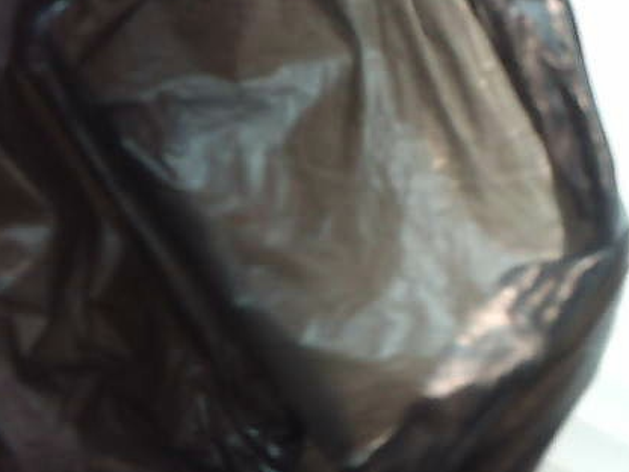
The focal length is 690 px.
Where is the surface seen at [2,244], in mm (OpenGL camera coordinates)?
(-32, -1, -74)

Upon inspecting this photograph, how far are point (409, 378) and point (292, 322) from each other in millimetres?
16

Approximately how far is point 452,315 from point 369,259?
0.013m

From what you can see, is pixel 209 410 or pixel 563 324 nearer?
pixel 563 324

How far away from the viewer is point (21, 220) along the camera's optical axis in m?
0.074

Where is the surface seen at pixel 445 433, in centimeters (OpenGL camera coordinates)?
(1.5, -2.2, -7.6)

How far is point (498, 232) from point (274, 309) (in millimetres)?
29

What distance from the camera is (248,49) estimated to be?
8.8cm

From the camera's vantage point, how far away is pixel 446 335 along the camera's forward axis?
0.268ft

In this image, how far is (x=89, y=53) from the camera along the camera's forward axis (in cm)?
8.0

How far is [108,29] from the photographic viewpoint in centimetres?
8.1

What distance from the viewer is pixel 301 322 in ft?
0.281

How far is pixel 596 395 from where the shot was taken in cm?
30.5

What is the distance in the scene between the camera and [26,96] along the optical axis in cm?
7.6

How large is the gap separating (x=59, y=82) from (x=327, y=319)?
0.040 meters

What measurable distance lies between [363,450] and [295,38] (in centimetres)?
5.3

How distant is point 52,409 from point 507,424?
0.165 feet

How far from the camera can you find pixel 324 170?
3.50 inches

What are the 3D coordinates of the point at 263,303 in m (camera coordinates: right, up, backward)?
(-0.006, -0.008, -0.086)
